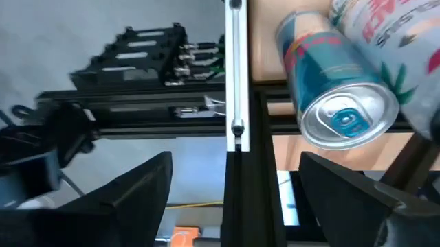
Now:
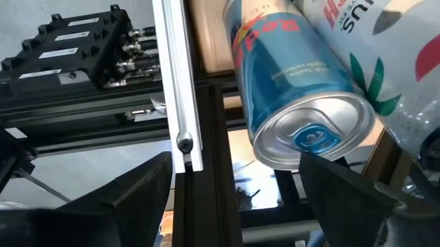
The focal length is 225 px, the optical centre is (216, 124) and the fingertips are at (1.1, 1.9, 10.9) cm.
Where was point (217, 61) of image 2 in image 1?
[263, 73]
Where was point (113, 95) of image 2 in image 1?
[174, 91]
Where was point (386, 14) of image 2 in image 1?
[409, 34]
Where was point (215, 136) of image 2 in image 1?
[260, 130]
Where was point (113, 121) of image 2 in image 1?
[165, 115]
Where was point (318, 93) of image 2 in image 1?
[352, 82]
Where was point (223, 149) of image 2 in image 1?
[268, 144]
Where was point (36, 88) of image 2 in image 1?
[115, 80]
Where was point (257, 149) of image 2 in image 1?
[303, 126]
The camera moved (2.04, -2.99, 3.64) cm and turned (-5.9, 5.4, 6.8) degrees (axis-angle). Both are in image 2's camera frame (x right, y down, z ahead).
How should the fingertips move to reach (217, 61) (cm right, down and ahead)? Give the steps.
In image 1: (263, 73)
Lens distortion: small
Without the rotation = (263, 73) rotated by (5.9, -5.4, -6.8) degrees = (235, 45)
Parallax in x = 235 − 217 = 18 px
Pixels from centre = 235 − 216 = 19 px
Depth = (focal length × move right − pixels from centre × move ahead) ÷ parallax = (225 × 2.04 − 19 × 3.64) ÷ 18 = (459 − 69.16) ÷ 18 = 389.84 ÷ 18 = 21.7 cm
Right of the camera = (x − centre x) × depth ÷ focal length = (217 − 216) × 21.7 ÷ 225 = 0.1 cm
Down from the camera = (y − centre y) × depth ÷ focal length = (61 − 124) × 21.7 ÷ 225 = -6.1 cm
From the fingertips = (right, down, depth) − fingertips = (0.1, -6.1, 21.7) − (1.1, 1.9, 10.9) = (-1.0, -8.0, 10.8) cm
Is that point where the fingertips would close? no
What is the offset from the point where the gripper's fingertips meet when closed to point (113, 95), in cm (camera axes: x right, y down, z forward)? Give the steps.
In image 1: (174, 91)
Lens distortion: small
Without the rotation = (174, 91) rotated by (5.9, -5.4, -6.8) degrees = (145, 73)
Parallax in x = 145 − 113 = 32 px
Pixels from centre = 145 − 216 = -71 px
Depth = (focal length × move right − pixels from centre × move ahead) ÷ parallax = (225 × 2.04 − (-71) × 3.64) ÷ 32 = (459 − (-258.44)) ÷ 32 = 717.44 ÷ 32 = 22.4 cm
Right of the camera = (x − centre x) × depth ÷ focal length = (113 − 216) × 22.4 ÷ 225 = -10.3 cm
Down from the camera = (y − centre y) × depth ÷ focal length = (95 − 124) × 22.4 ÷ 225 = -2.9 cm
From the fingertips = (right, down, depth) − fingertips = (-10.3, -2.9, 22.4) − (1.1, 1.9, 10.9) = (-11.4, -4.8, 11.5) cm
Is that point where the fingertips would close? no
